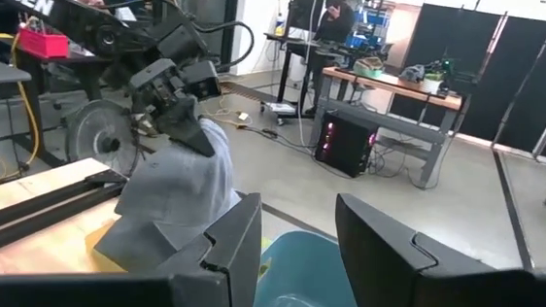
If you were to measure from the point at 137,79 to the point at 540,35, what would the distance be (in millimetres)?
4866

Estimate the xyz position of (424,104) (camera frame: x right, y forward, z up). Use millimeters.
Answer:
(1456, 3009, 473)

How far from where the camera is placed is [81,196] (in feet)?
2.133

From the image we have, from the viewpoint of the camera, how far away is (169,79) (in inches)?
14.81

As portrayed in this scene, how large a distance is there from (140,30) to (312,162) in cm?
275.2

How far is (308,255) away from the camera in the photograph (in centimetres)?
48.2

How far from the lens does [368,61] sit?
3138 mm

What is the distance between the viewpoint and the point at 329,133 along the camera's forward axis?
3.053 metres

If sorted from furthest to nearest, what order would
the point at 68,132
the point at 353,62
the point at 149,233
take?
the point at 353,62
the point at 68,132
the point at 149,233

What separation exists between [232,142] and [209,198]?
9.394 feet

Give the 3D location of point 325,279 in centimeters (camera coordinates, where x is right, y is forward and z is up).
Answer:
(8.1, 48.1, -19.3)

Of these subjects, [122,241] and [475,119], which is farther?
[475,119]

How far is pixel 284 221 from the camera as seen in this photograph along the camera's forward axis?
2.188 meters

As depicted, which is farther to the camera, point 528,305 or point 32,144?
point 32,144

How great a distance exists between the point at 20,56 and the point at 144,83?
2516mm

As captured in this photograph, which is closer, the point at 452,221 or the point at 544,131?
the point at 452,221

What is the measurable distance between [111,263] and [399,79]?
321.0cm

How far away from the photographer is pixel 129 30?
1.384 ft

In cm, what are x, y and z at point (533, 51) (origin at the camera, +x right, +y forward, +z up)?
(314.8, 373.3, 123.7)

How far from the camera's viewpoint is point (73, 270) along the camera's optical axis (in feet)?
1.609

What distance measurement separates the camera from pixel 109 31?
1.342ft

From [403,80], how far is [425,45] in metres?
1.112

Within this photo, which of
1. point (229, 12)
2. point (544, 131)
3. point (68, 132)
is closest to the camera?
point (68, 132)
